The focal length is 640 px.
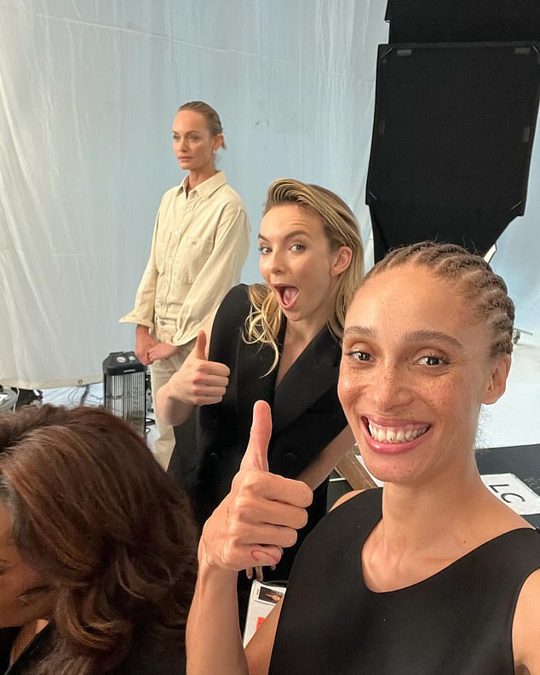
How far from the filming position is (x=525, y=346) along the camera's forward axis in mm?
3650

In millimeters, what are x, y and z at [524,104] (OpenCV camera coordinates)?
(401, -367, 1016)

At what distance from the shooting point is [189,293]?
84.0 inches

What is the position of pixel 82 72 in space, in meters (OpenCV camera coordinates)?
(-0.77, -1.09, 2.64)

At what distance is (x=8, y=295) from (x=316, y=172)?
153cm

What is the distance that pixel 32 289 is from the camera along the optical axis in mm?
2787

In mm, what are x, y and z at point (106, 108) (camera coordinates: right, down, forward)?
(-688, -964, 2715)

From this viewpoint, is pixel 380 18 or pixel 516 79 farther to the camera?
pixel 380 18

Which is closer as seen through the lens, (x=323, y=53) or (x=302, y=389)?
(x=302, y=389)

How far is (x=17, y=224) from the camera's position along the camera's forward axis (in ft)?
8.87

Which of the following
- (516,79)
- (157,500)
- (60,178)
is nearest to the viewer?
(157,500)

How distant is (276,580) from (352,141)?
240 cm

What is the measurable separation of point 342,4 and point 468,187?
2.20 meters

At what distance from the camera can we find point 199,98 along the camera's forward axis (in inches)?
111

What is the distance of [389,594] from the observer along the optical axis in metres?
0.63

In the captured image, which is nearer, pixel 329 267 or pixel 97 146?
pixel 329 267

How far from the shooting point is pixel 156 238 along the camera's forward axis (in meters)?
2.29

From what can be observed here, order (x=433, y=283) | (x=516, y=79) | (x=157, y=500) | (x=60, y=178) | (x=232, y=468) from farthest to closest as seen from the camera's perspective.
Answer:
1. (x=60, y=178)
2. (x=232, y=468)
3. (x=516, y=79)
4. (x=157, y=500)
5. (x=433, y=283)

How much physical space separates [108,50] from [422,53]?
196 cm

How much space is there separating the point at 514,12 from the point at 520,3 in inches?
0.6

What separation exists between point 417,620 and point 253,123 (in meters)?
2.66

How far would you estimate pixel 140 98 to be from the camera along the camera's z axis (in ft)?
9.02

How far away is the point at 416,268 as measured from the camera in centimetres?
64
